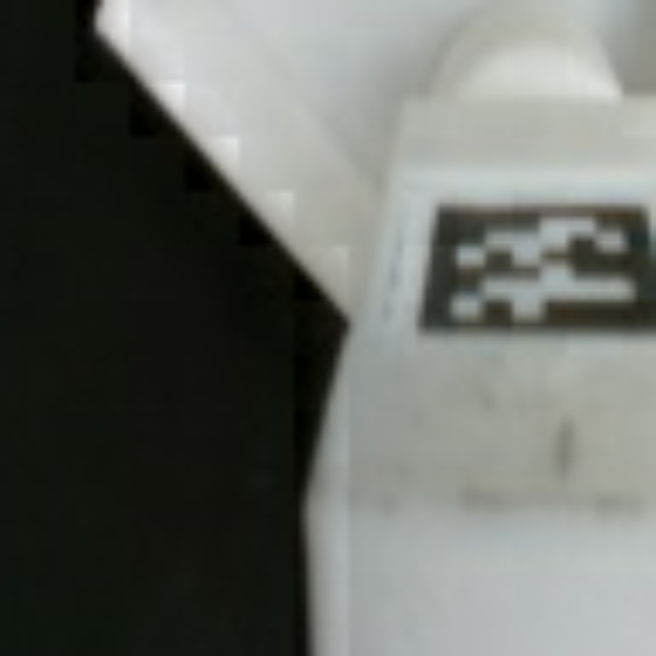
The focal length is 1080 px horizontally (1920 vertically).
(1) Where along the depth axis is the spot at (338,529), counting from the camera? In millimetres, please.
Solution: 69 mm or so.
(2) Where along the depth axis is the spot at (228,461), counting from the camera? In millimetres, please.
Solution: 176 mm or so.
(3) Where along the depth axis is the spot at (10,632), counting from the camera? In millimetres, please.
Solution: 185 mm or so.
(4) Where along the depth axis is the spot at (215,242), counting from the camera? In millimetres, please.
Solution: 170 mm or so.
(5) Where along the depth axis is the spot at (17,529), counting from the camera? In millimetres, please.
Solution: 182 mm or so.
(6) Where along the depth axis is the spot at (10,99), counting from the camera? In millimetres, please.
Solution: 169 mm or so.
